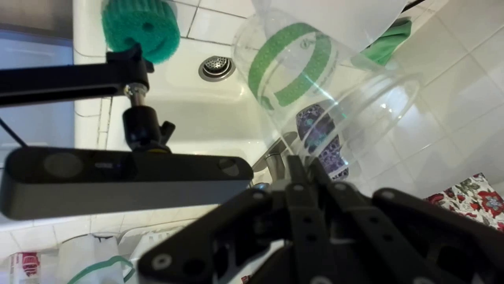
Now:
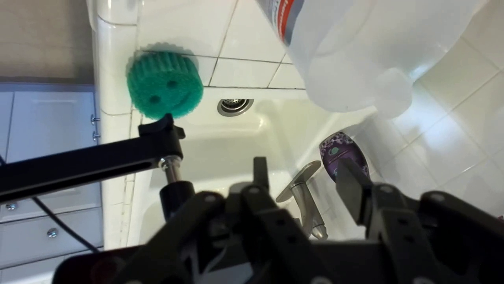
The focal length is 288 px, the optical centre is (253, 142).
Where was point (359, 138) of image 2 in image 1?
[333, 112]
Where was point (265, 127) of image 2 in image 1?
[246, 96]
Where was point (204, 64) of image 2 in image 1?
[183, 12]
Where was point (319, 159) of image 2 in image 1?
[295, 130]
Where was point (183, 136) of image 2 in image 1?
[152, 71]
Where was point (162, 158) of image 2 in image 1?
[127, 85]
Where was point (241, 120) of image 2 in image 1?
[222, 87]
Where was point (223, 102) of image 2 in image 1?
[204, 66]
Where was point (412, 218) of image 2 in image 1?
on the gripper
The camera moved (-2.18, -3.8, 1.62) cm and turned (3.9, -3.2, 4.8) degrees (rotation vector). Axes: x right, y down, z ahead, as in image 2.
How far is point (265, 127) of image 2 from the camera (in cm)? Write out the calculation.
Same point in image 1: (246, 96)
Lens distortion: small
Without the rotation = (246, 96) rotated by (-3.9, 3.2, -4.8) degrees = (259, 116)
Shift in y = 116 - 127 = -11 px
Pixels from centre = 116 - 142 = -26 px
Depth = (focal length * move down - pixels from centre * move ahead) / shift = (288 * (-3.8) - (-26) * 1.62) / (-11) = (-1094.4 - (-42.12)) / (-11) = -1052.28 / (-11) = 95.7 cm
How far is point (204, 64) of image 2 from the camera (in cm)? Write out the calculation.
Same point in image 1: (183, 12)
Lens distortion: small
Without the rotation = (183, 12) rotated by (-3.9, 3.2, -4.8) degrees = (192, 42)
Shift in y = 42 - 64 = -22 px
Pixels from centre = 42 - 142 = -100 px
Depth = (focal length * move down - pixels from centre * move ahead) / shift = (288 * (-3.8) - (-100) * 1.62) / (-22) = (-1094.4 - (-162)) / (-22) = -932.4 / (-22) = 42.4 cm
